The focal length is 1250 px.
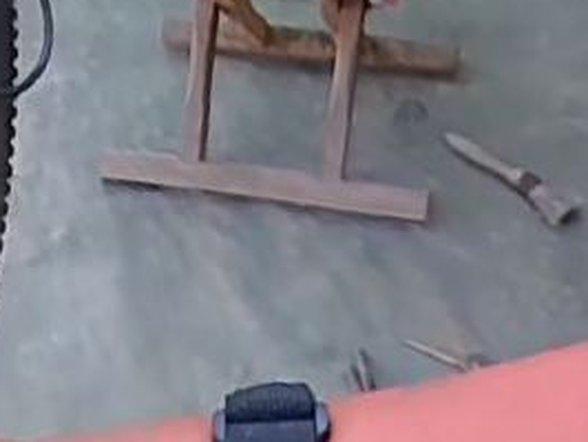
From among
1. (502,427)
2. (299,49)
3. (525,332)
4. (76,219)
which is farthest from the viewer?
(299,49)

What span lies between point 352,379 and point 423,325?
0.078 metres

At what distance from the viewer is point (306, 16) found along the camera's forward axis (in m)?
1.266

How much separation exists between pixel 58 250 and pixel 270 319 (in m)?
0.211

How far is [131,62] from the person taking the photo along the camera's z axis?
1326mm

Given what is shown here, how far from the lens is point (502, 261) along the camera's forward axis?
1123mm

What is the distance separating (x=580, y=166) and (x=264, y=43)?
35.0 cm

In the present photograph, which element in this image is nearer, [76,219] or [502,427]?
[502,427]

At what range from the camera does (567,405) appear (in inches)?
11.43

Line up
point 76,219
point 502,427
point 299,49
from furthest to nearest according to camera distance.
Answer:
point 299,49, point 76,219, point 502,427

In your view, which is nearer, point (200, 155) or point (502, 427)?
point (502, 427)

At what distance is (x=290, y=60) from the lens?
136.4 cm

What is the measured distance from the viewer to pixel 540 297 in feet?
3.561

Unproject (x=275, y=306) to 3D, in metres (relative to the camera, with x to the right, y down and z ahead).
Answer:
(-0.017, 0.074, 1.102)

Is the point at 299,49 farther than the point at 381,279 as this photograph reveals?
Yes

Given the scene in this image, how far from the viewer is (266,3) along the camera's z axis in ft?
3.976

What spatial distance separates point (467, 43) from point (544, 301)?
0.411 metres

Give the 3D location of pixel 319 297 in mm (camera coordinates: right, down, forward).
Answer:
(22, 67, 1114)

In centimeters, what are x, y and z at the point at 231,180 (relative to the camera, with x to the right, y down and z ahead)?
(-6.0, -3.9, 119.4)

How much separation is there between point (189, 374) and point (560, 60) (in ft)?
1.874

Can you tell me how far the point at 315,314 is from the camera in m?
1.096

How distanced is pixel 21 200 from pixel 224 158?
20.2cm

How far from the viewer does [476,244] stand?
3.737 ft
